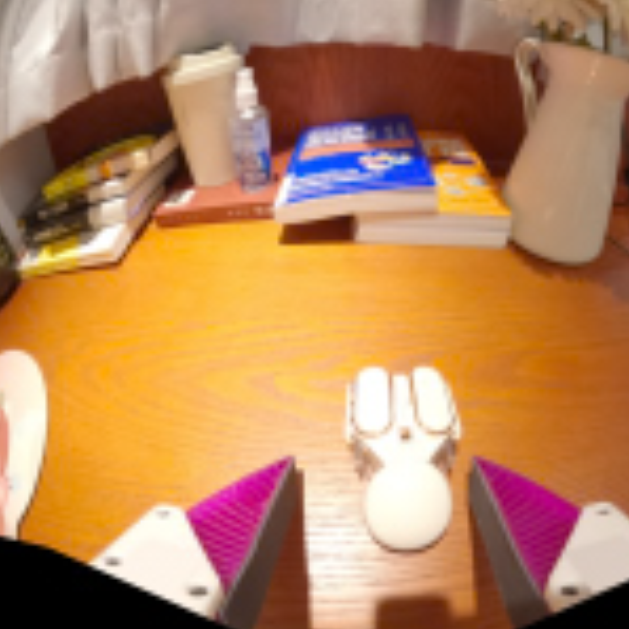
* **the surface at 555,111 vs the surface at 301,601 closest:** the surface at 301,601
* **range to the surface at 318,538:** 17.7 centimeters
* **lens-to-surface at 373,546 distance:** 17.0 centimeters
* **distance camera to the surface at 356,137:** 39.9 centimeters
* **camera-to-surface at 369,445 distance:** 18.1 centimeters
